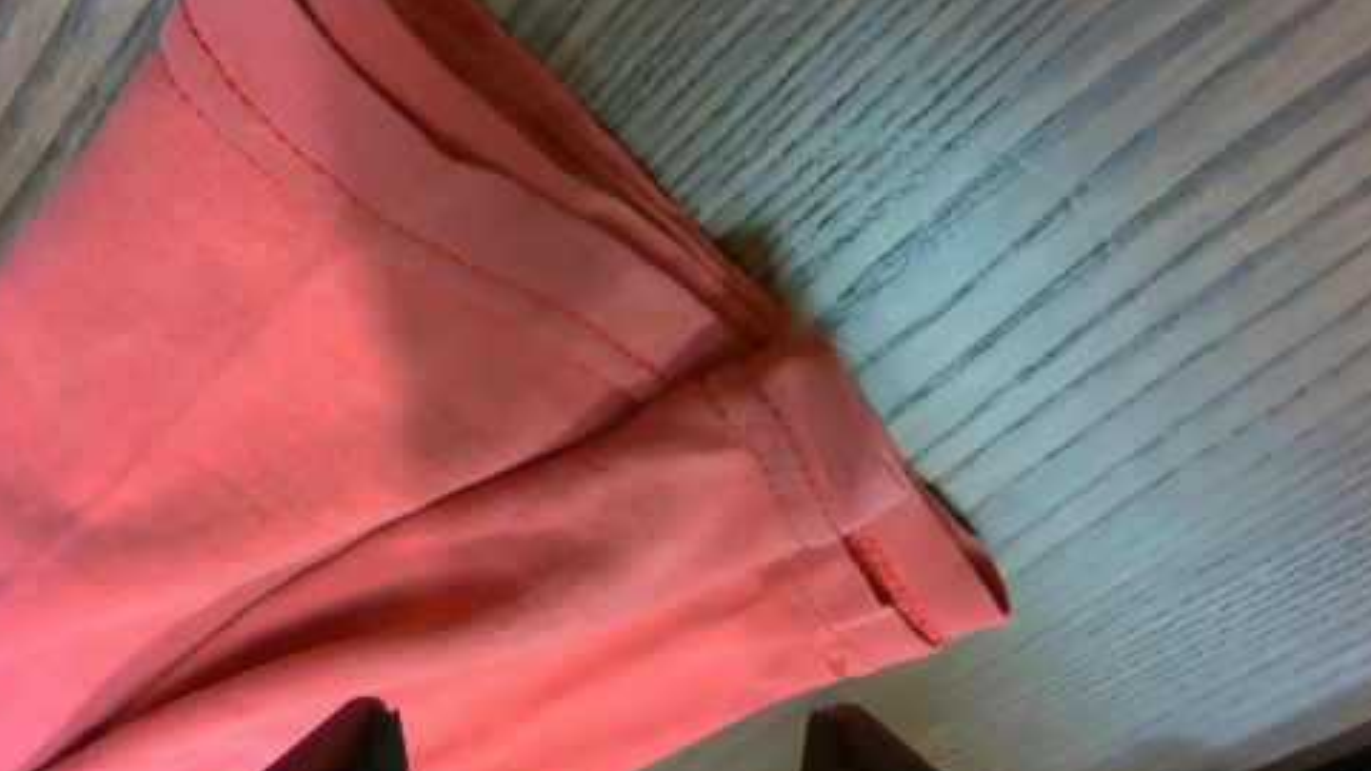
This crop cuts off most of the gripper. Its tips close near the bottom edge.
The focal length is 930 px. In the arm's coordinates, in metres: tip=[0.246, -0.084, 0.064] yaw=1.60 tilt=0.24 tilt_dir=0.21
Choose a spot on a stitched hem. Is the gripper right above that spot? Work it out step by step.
Stitched hem: at (549, 301)
Where the gripper would land: (585, 382)
Error right in the image: about -0.006 m
Error up in the image: about 0.014 m
Image right, in the arm's axes = (cos(yaw), sin(yaw)) = (cos(1.60), sin(1.60)) = (-0.029, 1.000)
Image up, in the arm's axes = (-sin(yaw), cos(yaw)) = (-1.000, -0.029)
Move = error right * image right + error up * image up = -0.006 * (-0.029, 1.000) + 0.014 * (-1.000, -0.029) = (-0.014, -0.006) m
New position = tip + move = (0.246, -0.084) + (-0.014, -0.006) = (0.232, -0.090) m
Length of the move = sqrt((-0.014)^2 + (-0.006)^2) = 0.015 m
Lined up (within 0.02 m)? 0.015 < 0.02, so yes
